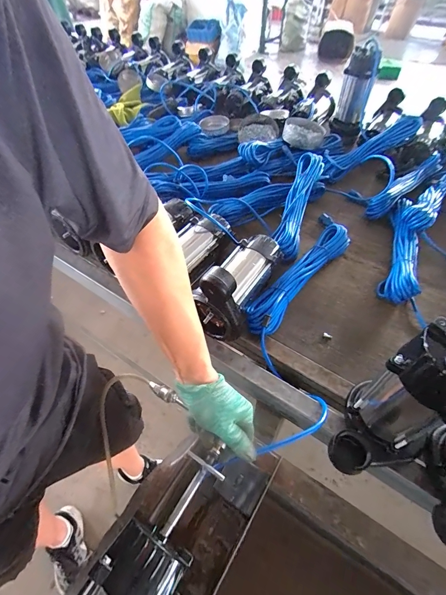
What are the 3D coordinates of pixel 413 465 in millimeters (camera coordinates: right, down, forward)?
(284, 250, 442)

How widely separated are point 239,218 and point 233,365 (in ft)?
1.444

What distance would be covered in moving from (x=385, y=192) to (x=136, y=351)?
1.279 m

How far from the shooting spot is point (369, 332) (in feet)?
2.009

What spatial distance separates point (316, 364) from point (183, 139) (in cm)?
90.6

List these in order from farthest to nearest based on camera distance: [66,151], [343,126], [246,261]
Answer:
[343,126]
[246,261]
[66,151]

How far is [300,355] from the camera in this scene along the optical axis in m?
0.574

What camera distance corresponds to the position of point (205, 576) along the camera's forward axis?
1.248ft

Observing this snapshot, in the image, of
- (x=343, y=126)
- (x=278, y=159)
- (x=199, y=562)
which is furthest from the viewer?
(x=343, y=126)

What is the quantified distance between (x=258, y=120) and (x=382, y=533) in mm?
1197

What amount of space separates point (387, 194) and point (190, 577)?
0.920m

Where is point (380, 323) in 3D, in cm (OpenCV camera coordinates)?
(33.2, 5.5, 62.9)

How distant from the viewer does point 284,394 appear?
0.519 metres

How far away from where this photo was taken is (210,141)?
1091 mm

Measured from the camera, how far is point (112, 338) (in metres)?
1.565

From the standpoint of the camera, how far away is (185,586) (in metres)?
0.371

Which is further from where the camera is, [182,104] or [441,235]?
[182,104]

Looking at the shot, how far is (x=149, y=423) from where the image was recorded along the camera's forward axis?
1237mm

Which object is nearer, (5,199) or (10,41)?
(10,41)

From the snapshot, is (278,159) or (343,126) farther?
(343,126)

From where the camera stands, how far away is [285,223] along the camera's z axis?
0.748m

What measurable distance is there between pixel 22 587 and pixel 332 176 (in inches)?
65.36

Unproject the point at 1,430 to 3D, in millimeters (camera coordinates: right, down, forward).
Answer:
(-200, 120, 270)
